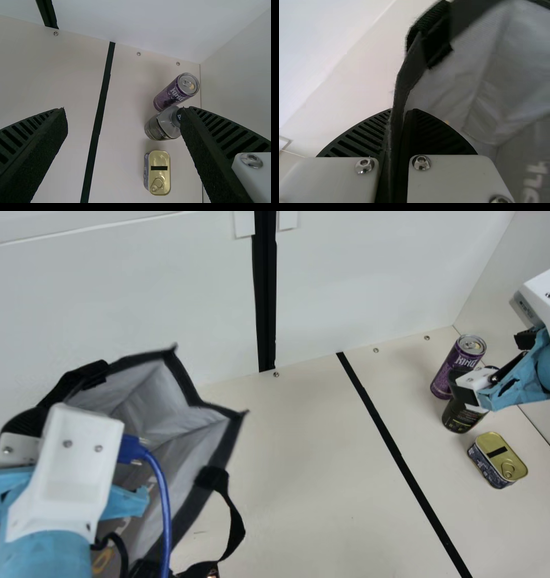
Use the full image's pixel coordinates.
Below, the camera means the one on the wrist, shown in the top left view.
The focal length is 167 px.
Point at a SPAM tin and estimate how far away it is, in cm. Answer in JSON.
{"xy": [159, 171], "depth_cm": 39.8}
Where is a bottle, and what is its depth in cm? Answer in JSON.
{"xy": [157, 127], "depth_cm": 37.5}
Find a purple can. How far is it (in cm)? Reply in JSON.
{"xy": [172, 95], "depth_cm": 39.1}
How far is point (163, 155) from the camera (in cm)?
41.1
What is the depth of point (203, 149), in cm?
7.7
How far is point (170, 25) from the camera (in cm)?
44.9
